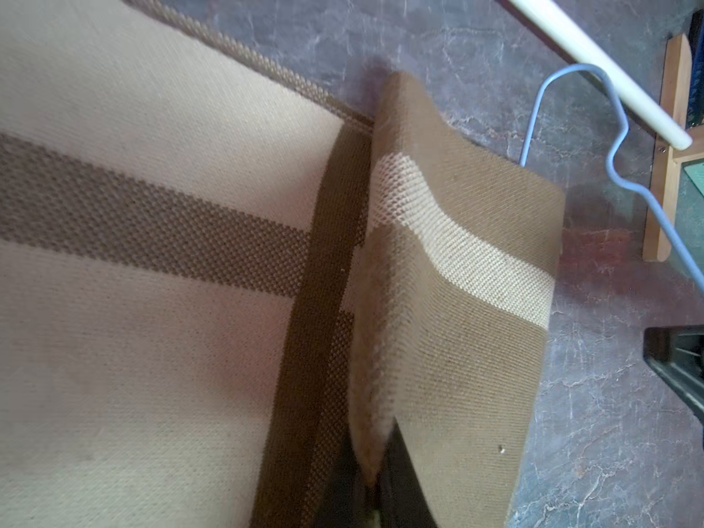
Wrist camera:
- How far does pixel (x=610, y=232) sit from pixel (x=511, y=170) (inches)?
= 6.3
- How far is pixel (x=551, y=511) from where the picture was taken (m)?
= 0.223
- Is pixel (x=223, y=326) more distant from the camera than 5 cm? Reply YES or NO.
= YES.
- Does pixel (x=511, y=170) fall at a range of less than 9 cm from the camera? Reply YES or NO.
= NO.
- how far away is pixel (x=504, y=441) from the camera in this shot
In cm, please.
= 16.4
